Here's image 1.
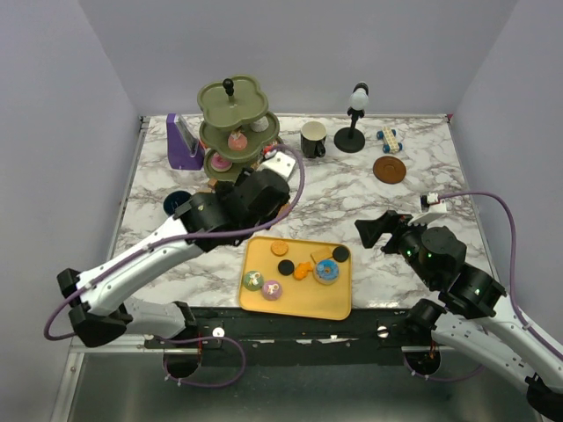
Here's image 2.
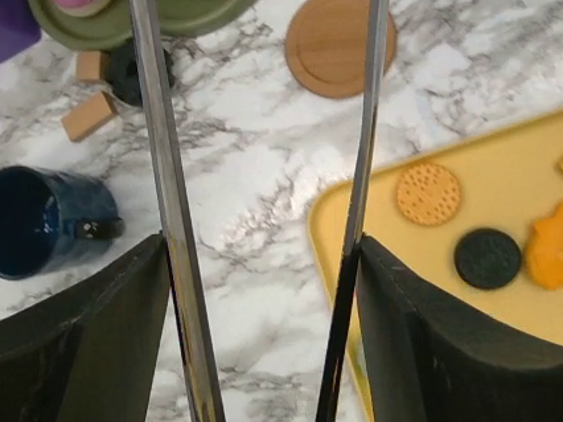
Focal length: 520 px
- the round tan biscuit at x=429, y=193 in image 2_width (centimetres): 4.8
